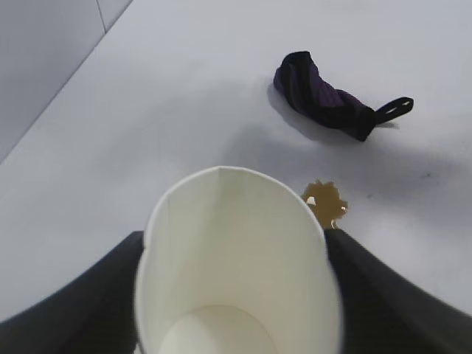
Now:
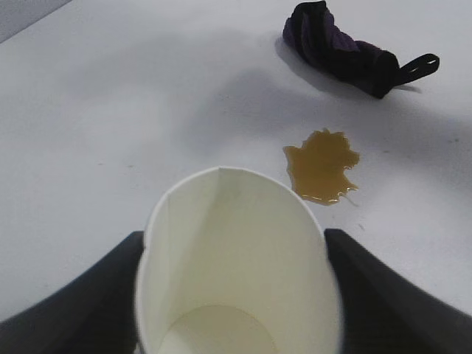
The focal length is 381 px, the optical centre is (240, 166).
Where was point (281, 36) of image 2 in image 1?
[272, 84]
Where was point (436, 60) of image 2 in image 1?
[410, 101]
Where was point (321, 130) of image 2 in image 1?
[314, 182]
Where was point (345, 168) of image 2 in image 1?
[336, 218]
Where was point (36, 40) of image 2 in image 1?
[57, 121]
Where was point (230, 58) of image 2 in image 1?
[229, 115]
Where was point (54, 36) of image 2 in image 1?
[72, 114]
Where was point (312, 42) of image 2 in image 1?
[300, 96]
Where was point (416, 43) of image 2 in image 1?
[393, 70]
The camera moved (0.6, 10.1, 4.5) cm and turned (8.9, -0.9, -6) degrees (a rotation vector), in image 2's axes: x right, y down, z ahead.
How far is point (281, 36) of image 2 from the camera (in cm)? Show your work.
Same point in image 1: (272, 84)
Lens distortion: small
Without the rotation = (272, 84) rotated by (-8.9, 0.9, 6) degrees = (283, 148)
Shift in y = 148 - 36 = 112 px
Pixels from centre = 148 - 166 = -18 px
Depth = (focal length * move down - pixels from centre * move ahead) / shift = (381 * 10.1 - (-18) * 4.5) / 112 = (3848.1 - (-81)) / 112 = 3929.1 / 112 = 35.1 cm
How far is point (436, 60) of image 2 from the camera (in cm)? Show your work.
Same point in image 1: (410, 101)
Lens distortion: small
Without the rotation = (410, 101) rotated by (-8.9, 0.9, 6) degrees = (418, 179)
Shift in y = 179 - 60 = 119 px
Pixels from centre = 179 - 166 = 13 px
Depth = (focal length * move down - pixels from centre * move ahead) / shift = (381 * 10.1 - 13 * 4.5) / 119 = (3848.1 - 58.5) / 119 = 3789.6 / 119 = 31.8 cm
